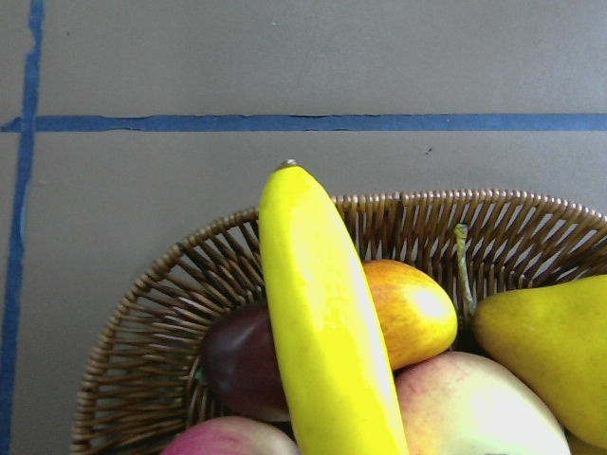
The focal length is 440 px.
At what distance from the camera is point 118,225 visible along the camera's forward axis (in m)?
0.259

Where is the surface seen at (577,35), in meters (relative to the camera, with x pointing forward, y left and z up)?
(0.264, -0.165, 0.115)

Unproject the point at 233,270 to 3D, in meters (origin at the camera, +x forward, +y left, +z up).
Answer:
(0.232, 0.037, -0.024)

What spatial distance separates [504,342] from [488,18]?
0.192m

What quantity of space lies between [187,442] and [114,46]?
22.9 centimetres

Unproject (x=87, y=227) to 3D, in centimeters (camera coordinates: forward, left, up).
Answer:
(26.0, 12.8, -0.1)

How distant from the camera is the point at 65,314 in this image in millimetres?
255

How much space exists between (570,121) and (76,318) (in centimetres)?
31.3

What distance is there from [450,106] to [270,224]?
15.1cm

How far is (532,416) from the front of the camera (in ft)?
0.575

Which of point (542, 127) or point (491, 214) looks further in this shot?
point (542, 127)

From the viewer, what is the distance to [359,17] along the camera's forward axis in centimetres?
26.8

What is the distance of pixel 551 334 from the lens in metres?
0.190

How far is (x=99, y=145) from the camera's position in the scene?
0.264 meters

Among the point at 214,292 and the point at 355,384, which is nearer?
the point at 355,384

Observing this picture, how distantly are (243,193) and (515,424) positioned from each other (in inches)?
6.95

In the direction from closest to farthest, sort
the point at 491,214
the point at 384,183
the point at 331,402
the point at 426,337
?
the point at 331,402 < the point at 426,337 < the point at 491,214 < the point at 384,183

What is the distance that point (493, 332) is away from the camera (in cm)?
20.9

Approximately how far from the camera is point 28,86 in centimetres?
26.9

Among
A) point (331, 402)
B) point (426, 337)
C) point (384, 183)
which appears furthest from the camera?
point (384, 183)

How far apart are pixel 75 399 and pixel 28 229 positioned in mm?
103

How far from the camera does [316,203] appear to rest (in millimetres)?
173

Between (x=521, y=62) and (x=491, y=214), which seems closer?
(x=491, y=214)
